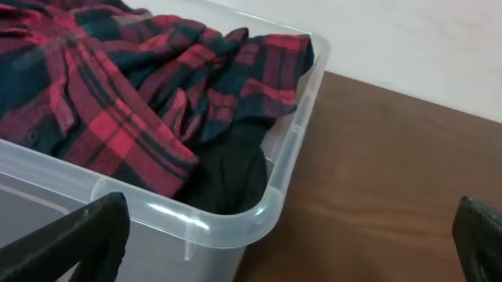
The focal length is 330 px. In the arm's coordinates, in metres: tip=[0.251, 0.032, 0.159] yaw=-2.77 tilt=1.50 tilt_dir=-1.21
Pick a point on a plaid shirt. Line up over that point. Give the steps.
Plaid shirt: at (108, 85)
Going straight down, the gripper lands: below the picture
Gap right in the picture ≈ -0.110 m
Gap up in the picture ≈ 0.118 m
Picture right, in the arm's axes = (cos(yaw), sin(yaw)) = (cos(-2.77), sin(-2.77)) = (-0.932, -0.363)
Picture up, in the arm's axes = (-sin(yaw), cos(yaw)) = (0.363, -0.932)
Move = gap right × picture right + gap up × picture up = -0.110 × (-0.932, -0.363) + 0.118 × (0.363, -0.932) = (0.145, -0.070) m
Goal = tip + move = (0.251, 0.032) + (0.145, -0.070) = (0.396, -0.038) m
Length of the move = √(0.145² + (-0.070)²) = 0.161 m
Lined up before moving (within 0.02 m)? 0.161 ≥ 0.02, so no
